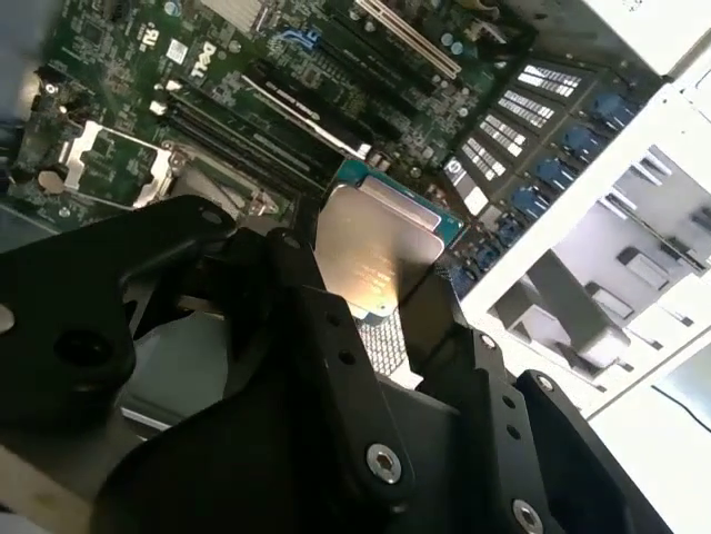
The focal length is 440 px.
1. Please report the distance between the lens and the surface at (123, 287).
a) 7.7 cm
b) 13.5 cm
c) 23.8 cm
a) 7.7 cm
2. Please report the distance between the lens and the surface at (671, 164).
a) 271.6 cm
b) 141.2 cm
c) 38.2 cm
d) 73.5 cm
c) 38.2 cm
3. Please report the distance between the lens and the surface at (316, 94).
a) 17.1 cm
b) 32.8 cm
b) 32.8 cm
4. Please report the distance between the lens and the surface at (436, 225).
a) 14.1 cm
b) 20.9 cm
a) 14.1 cm
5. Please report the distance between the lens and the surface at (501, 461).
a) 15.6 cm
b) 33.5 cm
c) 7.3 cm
c) 7.3 cm
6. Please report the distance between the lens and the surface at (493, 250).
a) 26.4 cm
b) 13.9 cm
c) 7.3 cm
a) 26.4 cm
